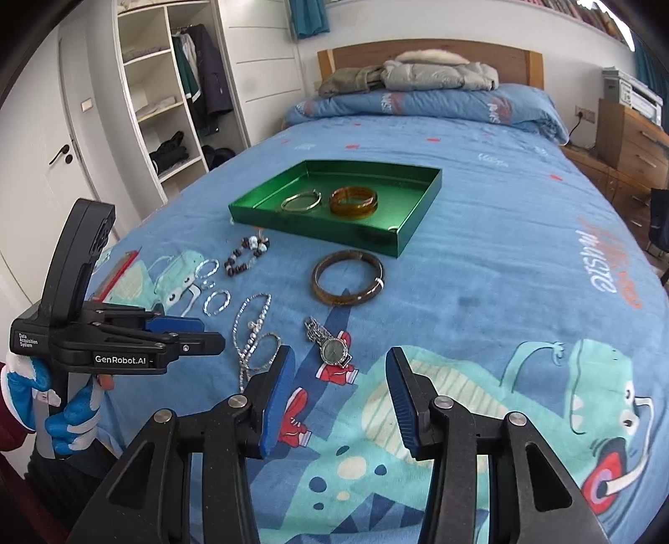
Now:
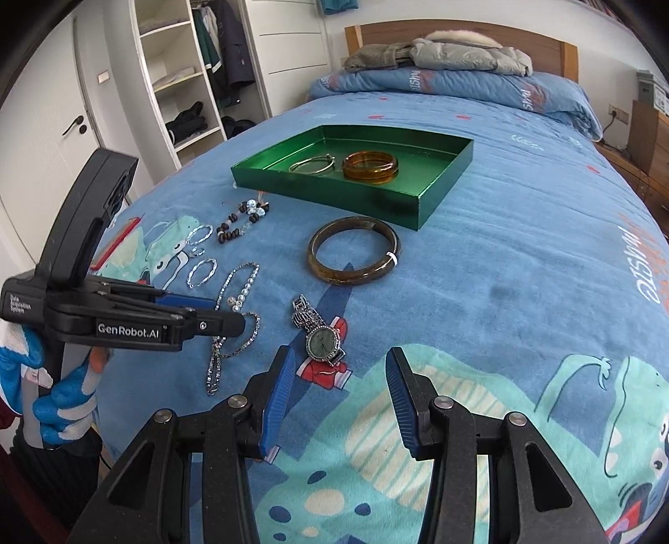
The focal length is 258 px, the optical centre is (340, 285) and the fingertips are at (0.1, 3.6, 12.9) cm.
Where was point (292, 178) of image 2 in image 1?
[285, 216]
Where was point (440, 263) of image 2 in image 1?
[416, 283]
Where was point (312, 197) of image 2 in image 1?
[305, 232]
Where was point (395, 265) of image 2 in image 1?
[382, 288]
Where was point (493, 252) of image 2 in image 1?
[459, 270]
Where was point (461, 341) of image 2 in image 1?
[437, 340]
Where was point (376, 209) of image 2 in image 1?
[362, 242]
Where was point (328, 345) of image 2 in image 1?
[338, 352]
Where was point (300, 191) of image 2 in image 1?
[294, 227]
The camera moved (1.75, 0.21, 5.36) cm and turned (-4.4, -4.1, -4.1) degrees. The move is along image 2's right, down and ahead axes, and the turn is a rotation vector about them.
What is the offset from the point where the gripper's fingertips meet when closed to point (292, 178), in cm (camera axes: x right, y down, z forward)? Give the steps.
Same point in image 1: (285, 216)
Lens distortion: too large to triangulate
Depth by eye ≈ 27.3 cm
Right of the camera ≈ -5.5 cm
Down from the camera ≈ -12.1 cm
Offset = (right, down, depth) − fingertips = (-5.5, -12.1, 27.3) − (0.1, 3.6, 12.9) = (-5.6, -15.7, 14.4) cm
Between the fingers? no
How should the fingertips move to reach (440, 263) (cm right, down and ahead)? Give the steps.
Same point in image 1: (416, 283)
Lens distortion: small
Corrected for the turn = (416, 283) rotated by (4.4, 4.1, 4.1) degrees = (437, 269)
Disparity in y = 269 − 263 = 6 px, too small to triangulate
Depth by eye ≈ 18.9 cm
Right of the camera ≈ 7.7 cm
Down from the camera ≈ -1.7 cm
Offset = (right, down, depth) − fingertips = (7.7, -1.7, 18.9) − (0.1, 3.6, 12.9) = (7.6, -5.3, 6.0) cm
Between the fingers? no
